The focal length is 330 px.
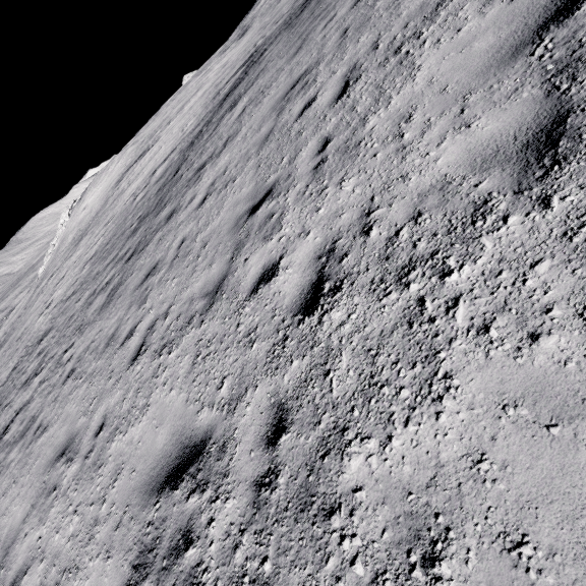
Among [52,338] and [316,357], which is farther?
[52,338]

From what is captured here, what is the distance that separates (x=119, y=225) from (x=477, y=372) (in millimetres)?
17707

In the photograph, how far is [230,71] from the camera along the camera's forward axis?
64.7 ft

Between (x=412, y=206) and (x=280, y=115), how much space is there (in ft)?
18.1

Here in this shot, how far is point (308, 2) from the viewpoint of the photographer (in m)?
13.6

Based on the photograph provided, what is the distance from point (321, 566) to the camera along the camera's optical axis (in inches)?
80.0

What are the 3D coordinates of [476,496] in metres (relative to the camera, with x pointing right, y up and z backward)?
(0.98, -1.09, -1.73)

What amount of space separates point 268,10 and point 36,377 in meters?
38.6

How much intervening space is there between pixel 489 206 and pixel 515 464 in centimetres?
185

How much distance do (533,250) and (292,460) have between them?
7.58 ft

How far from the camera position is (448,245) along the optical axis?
269cm

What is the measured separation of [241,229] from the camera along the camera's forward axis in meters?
5.62

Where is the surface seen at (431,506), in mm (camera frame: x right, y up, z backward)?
(787, -1217, -1837)

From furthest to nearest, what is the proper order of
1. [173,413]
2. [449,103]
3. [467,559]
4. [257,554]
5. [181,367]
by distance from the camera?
[181,367]
[173,413]
[449,103]
[257,554]
[467,559]

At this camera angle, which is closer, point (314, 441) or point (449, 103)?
point (314, 441)

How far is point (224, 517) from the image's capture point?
2.72 m

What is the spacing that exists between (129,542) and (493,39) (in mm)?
6658

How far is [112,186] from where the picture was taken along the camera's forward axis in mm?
29833

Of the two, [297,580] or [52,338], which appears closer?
[297,580]

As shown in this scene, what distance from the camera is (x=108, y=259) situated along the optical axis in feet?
43.5

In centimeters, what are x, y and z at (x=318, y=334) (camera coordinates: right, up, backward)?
(24, -40, -312)

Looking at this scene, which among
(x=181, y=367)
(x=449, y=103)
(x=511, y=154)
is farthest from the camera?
(x=181, y=367)

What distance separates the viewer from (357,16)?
730 centimetres
